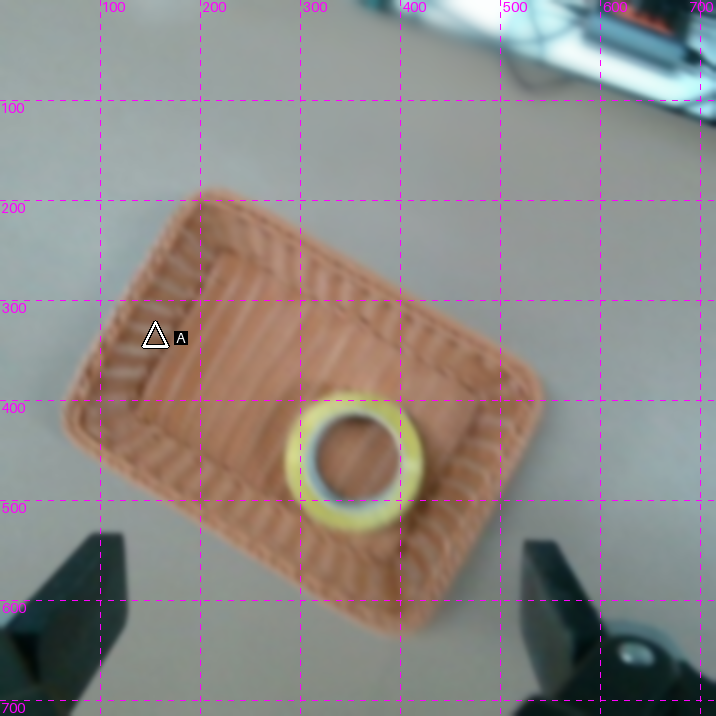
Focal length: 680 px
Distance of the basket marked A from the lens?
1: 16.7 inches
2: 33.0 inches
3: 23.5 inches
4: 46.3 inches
3
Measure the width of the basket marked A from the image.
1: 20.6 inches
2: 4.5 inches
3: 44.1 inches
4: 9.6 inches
4
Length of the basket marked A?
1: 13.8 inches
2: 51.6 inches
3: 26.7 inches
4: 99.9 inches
1
